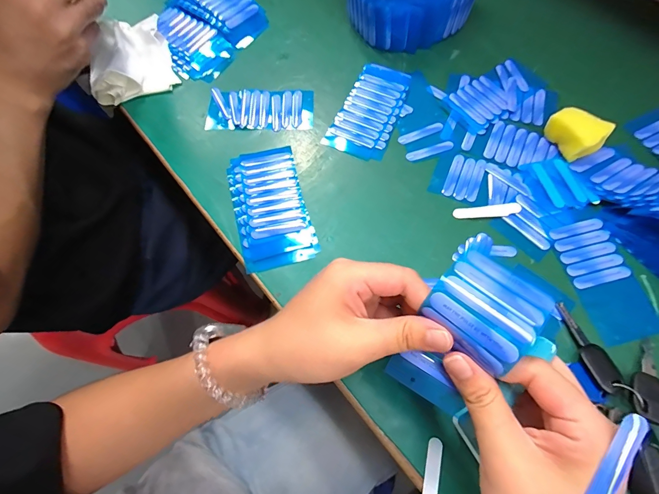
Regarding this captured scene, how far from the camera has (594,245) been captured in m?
0.301

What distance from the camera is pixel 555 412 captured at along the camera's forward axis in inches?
6.37

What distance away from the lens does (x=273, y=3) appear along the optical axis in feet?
1.454

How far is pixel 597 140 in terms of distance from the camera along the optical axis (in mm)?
314

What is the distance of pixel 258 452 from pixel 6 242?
338mm

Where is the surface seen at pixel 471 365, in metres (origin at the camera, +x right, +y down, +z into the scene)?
(0.079, 0.066, 0.185)

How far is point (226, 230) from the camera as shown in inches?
12.60

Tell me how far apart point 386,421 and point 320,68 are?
388 millimetres

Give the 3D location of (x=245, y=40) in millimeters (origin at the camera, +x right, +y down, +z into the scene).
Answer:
(-105, -259, 416)

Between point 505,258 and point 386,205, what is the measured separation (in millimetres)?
118

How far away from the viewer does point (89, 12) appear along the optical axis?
1.006 feet

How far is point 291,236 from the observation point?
31.3 cm

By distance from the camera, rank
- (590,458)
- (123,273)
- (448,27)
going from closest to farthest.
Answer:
(590,458) < (448,27) < (123,273)

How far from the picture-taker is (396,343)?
0.194 metres

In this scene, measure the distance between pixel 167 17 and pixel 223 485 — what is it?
0.565 metres

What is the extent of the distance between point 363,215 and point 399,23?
0.230 metres

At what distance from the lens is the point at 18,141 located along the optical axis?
31.3 cm

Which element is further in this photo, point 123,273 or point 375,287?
point 123,273

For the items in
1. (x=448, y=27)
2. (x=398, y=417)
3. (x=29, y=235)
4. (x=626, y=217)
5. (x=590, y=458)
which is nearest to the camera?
(x=590, y=458)

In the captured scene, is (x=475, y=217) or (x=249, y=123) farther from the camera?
(x=249, y=123)

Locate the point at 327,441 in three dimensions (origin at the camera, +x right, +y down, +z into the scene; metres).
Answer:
(-0.002, 0.229, 0.389)

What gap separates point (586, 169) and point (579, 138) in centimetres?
3.3

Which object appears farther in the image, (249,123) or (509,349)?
(249,123)
